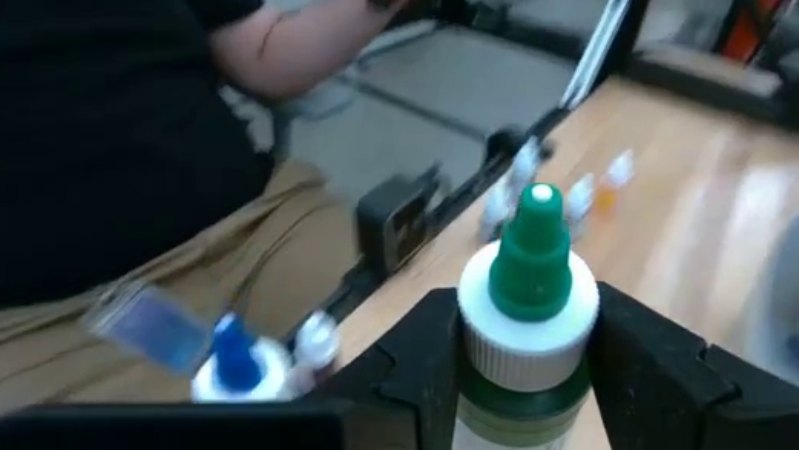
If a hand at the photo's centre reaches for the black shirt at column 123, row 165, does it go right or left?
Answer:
left
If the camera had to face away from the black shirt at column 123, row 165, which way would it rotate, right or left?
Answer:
right
